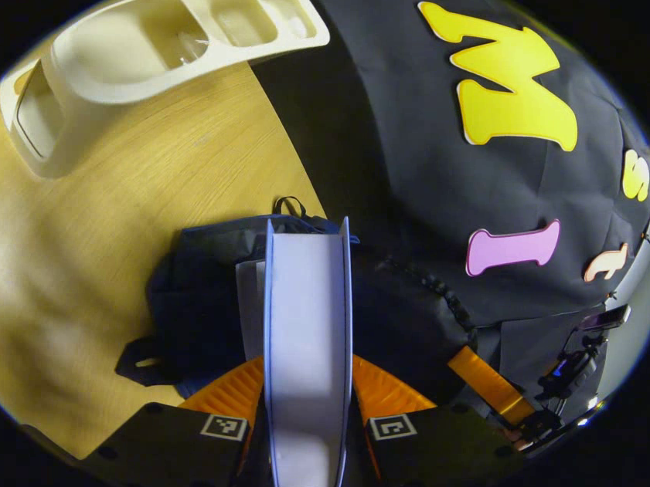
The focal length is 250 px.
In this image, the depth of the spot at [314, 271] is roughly 4.6 inches.
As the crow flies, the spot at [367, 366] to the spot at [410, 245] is 22.0 inches.
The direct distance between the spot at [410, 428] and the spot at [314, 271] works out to 3.5 inches.
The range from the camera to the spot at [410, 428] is 2.2 inches.
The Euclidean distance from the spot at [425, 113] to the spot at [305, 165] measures 10.1 inches.
